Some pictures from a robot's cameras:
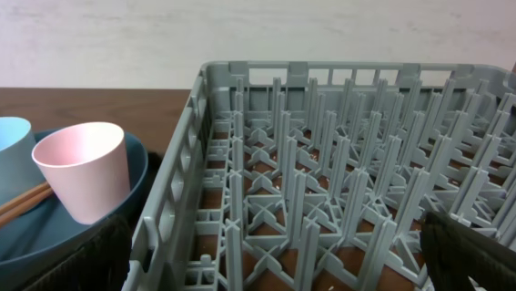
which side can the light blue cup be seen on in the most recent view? left
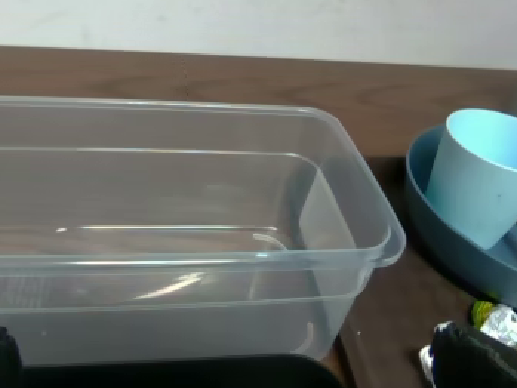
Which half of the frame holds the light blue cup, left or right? right
